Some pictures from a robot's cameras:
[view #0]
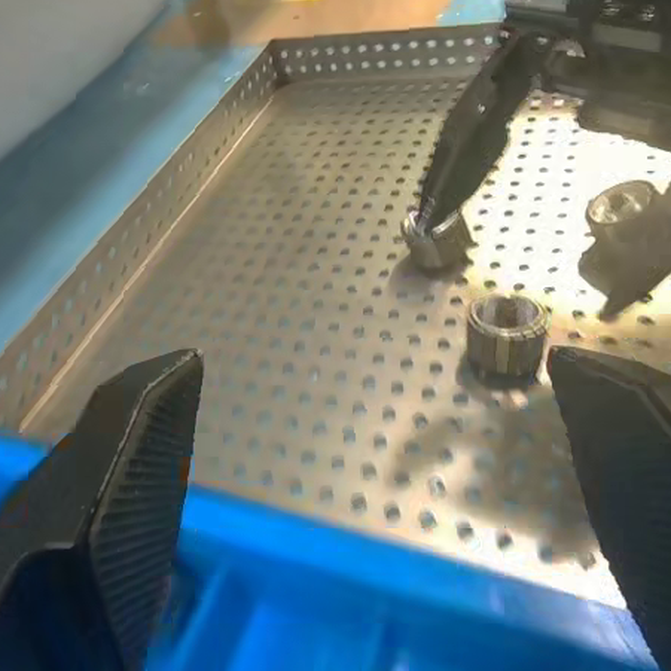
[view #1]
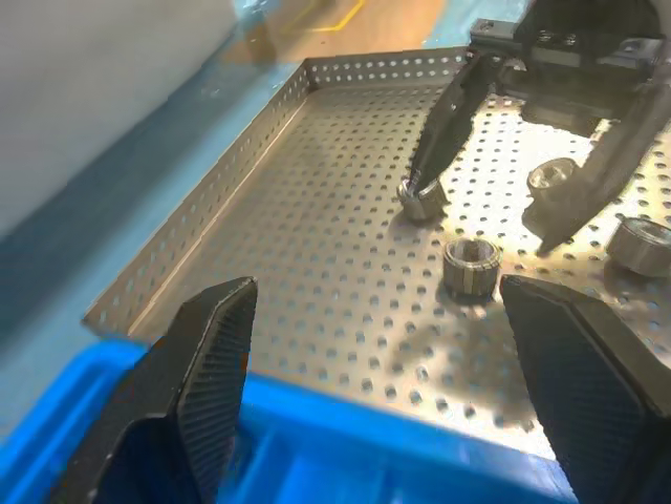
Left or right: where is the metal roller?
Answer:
Right
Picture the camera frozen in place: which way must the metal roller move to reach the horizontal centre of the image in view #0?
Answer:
Left
